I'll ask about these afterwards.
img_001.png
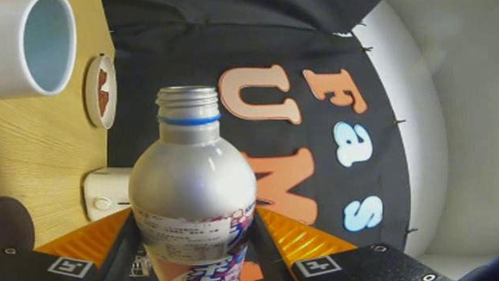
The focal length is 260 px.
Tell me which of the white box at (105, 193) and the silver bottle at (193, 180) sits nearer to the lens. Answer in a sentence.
Between the white box at (105, 193) and the silver bottle at (193, 180), the one that comes first in depth is the silver bottle.

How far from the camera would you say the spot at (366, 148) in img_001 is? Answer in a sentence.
Along the camera's viewing axis, the spot at (366, 148) in img_001 is 959 millimetres out.

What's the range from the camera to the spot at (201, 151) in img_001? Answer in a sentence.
The range from the camera to the spot at (201, 151) in img_001 is 110 millimetres.

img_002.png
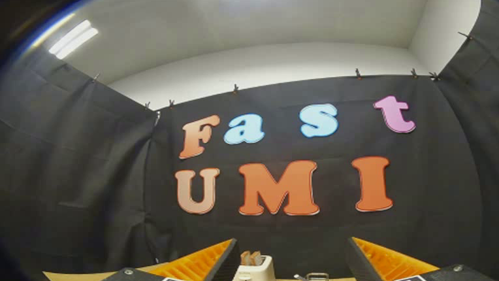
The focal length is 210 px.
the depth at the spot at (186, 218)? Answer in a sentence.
The spot at (186, 218) has a depth from the camera of 1039 millimetres.

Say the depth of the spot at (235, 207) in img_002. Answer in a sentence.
Along the camera's viewing axis, the spot at (235, 207) in img_002 is 952 millimetres out.

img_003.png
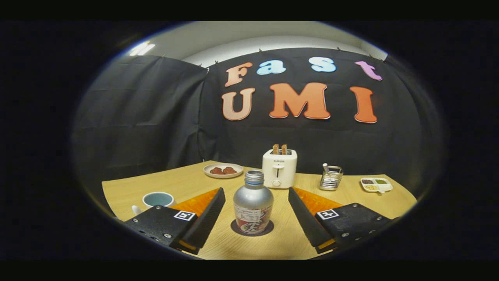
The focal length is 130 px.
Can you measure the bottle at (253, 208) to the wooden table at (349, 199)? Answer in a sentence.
distance from the bottle at (253, 208) to the wooden table at (349, 199) is roughly 386 millimetres

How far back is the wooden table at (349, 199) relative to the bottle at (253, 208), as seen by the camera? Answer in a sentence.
Measured from the camera, the wooden table at (349, 199) sits behind the bottle at (253, 208) by 139 millimetres.

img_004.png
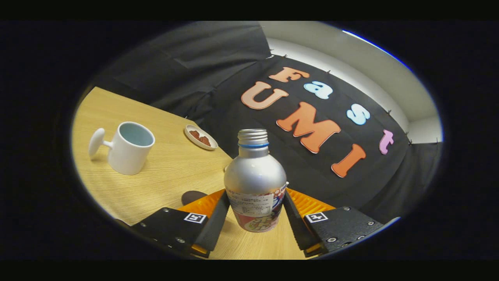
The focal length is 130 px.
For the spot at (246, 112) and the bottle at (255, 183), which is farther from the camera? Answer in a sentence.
As for the spot at (246, 112) and the bottle at (255, 183), the farther away is the spot at (246, 112).

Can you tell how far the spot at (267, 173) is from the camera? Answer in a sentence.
Relative to the camera, the spot at (267, 173) sits at a depth of 108 millimetres.

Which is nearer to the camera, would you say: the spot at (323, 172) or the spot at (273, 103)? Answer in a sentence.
Of the spot at (323, 172) and the spot at (273, 103), the one in front from the camera's view is the spot at (323, 172).

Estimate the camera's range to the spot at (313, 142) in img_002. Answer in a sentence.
Along the camera's viewing axis, the spot at (313, 142) in img_002 is 916 millimetres out.

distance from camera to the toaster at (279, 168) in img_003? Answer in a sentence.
The image puts the toaster at (279, 168) in img_003 at a depth of 439 millimetres.

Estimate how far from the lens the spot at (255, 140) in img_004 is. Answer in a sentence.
The scene depth at the spot at (255, 140) in img_004 is 109 millimetres.

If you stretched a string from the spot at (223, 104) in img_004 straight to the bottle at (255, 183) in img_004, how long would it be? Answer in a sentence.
The actual distance between the spot at (223, 104) in img_004 and the bottle at (255, 183) in img_004 is close to 953 millimetres.

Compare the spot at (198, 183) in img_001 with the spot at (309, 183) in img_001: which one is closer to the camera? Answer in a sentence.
Of the spot at (198, 183) in img_001 and the spot at (309, 183) in img_001, the one in front from the camera's view is the spot at (198, 183) in img_001.

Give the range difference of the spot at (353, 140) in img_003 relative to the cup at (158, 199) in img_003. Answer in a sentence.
From the viewpoint, the spot at (353, 140) in img_003 is farther than the cup at (158, 199) in img_003 by approximately 381 millimetres.

